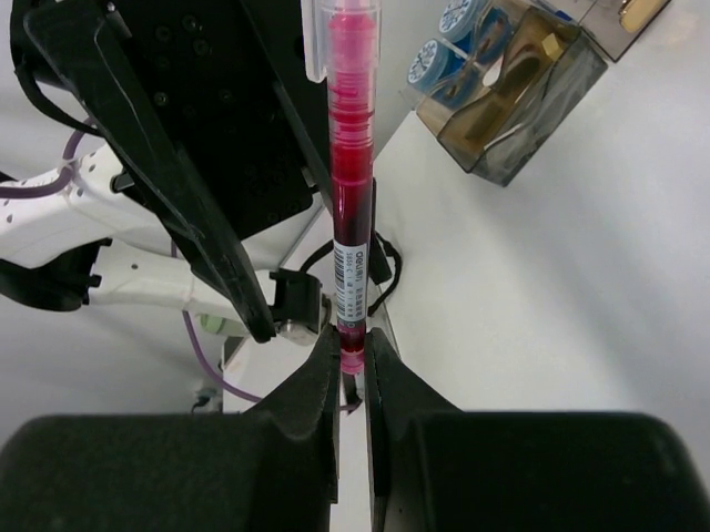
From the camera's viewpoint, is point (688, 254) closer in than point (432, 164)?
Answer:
yes
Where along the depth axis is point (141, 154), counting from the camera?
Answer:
approximately 13.5 cm
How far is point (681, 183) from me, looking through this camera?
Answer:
approximately 34.0 cm
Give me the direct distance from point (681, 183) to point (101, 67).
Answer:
approximately 39.1 cm
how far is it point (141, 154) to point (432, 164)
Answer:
approximately 52.3 cm
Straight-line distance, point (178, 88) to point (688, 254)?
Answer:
approximately 35.7 cm
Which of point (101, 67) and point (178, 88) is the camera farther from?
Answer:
point (178, 88)
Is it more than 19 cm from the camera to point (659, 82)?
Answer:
yes
